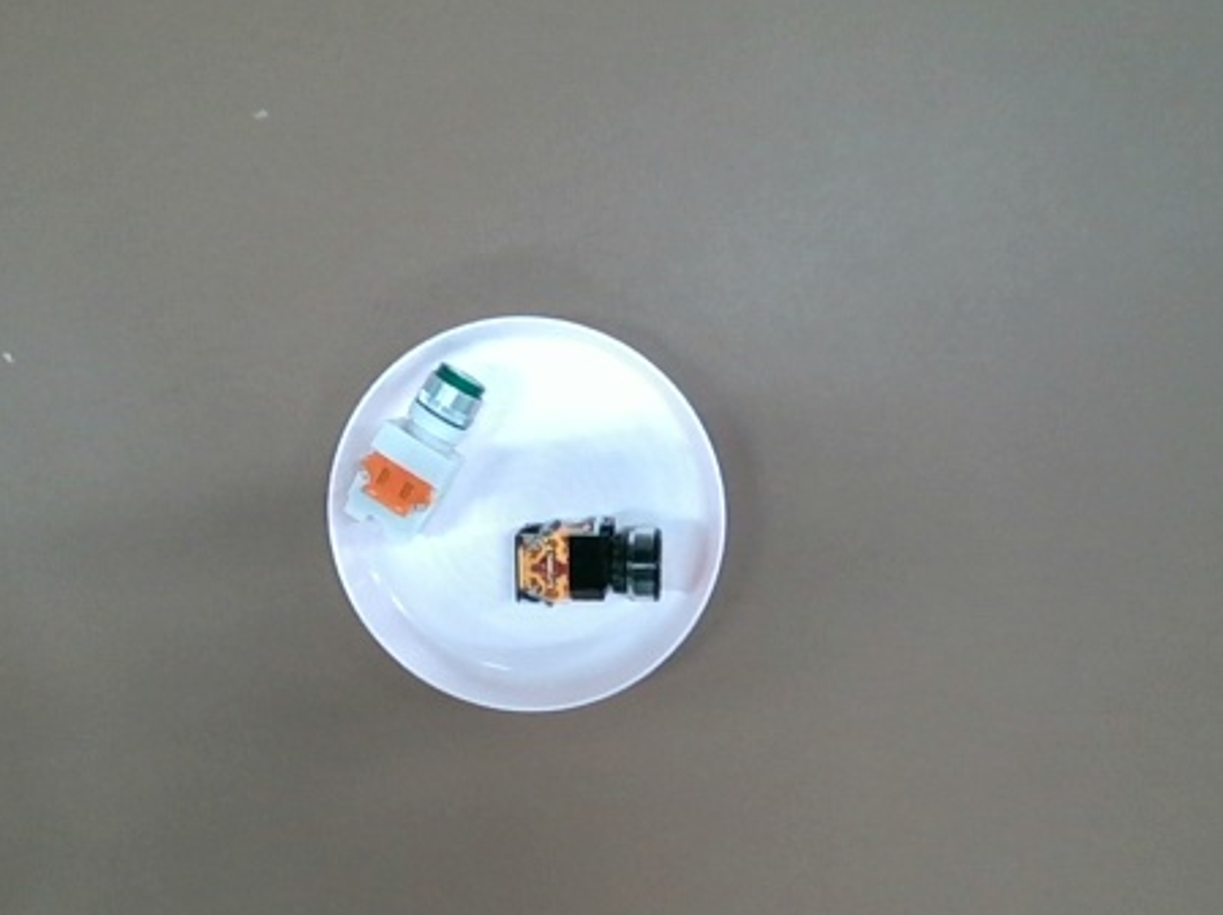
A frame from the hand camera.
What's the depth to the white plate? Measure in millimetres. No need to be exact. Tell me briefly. Close to 497 mm.
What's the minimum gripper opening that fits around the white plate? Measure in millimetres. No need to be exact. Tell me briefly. 186 mm or so.
